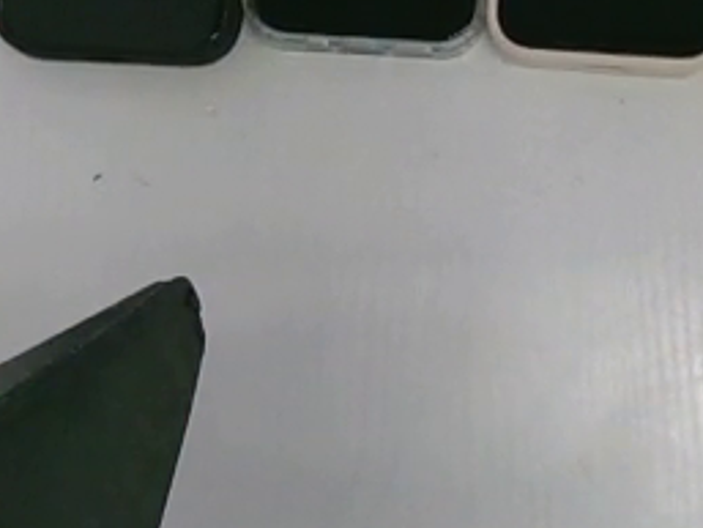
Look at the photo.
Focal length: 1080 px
The spot at <220, 34> lies at roughly 336 mm from the camera.
From the lens, the spot at <253, 212> is about 337 mm away.
In this image, the depth of the spot at <630, 491> is roughly 315 mm.
The spot at <447, 214> is at a depth of 330 mm.
The spot at <668, 173> has a depth from the camera of 322 mm.
Looking through the camera, the spot at <299, 526> is about 326 mm away.
The camera sees the spot at <693, 75> at a depth of 325 mm.
